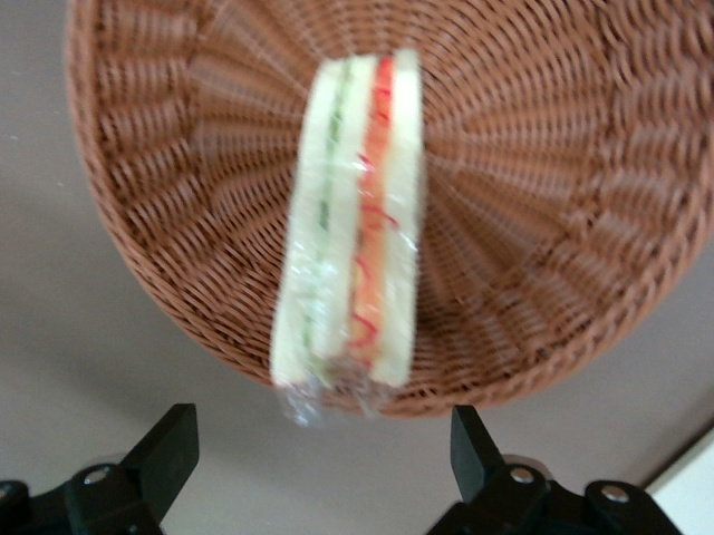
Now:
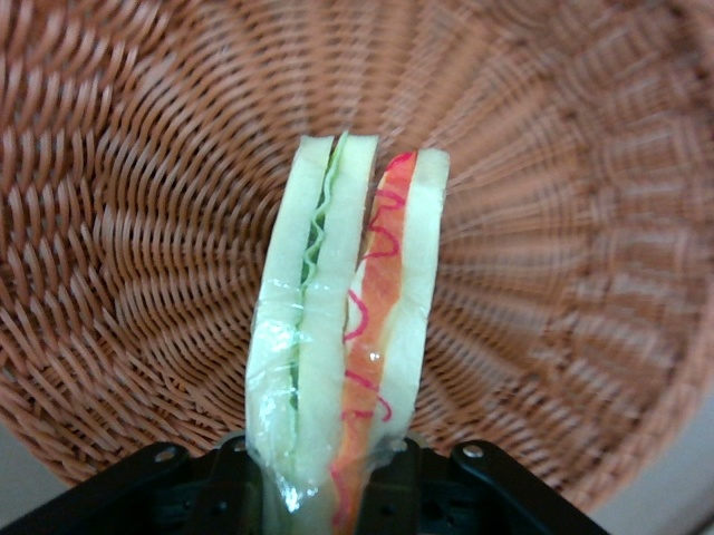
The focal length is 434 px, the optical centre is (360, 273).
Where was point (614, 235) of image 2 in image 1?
[629, 93]
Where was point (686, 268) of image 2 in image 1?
[697, 105]
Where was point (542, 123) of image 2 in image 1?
out of view
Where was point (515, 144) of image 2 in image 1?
[527, 19]
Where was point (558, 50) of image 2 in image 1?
out of view
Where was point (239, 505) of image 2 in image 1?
on the gripper
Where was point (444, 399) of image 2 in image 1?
[483, 271]
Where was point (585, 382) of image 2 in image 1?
[610, 237]
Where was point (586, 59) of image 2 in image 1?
out of view
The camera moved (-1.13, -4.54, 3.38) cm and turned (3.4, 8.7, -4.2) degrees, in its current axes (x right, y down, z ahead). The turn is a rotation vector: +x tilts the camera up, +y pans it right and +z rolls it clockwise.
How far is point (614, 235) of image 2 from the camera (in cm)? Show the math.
Match in image 1: (629, 93)
Lens distortion: small
Without the rotation = (629, 93) rotated by (-3.4, -8.7, 4.2) degrees = (551, 151)
Parallax in y = 151 - 235 = -84 px
Pixels from centre = 151 - 273 = -122 px
Depth = (focal length * move down - pixels from centre * move ahead) / parallax = (434 * (-4.54) - (-122) * 3.38) / (-84) = (-1970.36 - (-412.36)) / (-84) = -1558 / (-84) = 18.5 cm
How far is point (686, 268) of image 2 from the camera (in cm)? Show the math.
Match in image 1: (697, 105)
Lens distortion: small
Without the rotation = (697, 105) rotated by (-3.4, -8.7, 4.2) degrees = (606, 168)
Parallax in y = 168 - 268 = -100 px
Pixels from centre = 168 - 273 = -105 px
Depth = (focal length * move down - pixels from centre * move ahead) / parallax = (434 * (-4.54) - (-105) * 3.38) / (-100) = (-1970.36 - (-354.9)) / (-100) = -1615.46 / (-100) = 16.2 cm
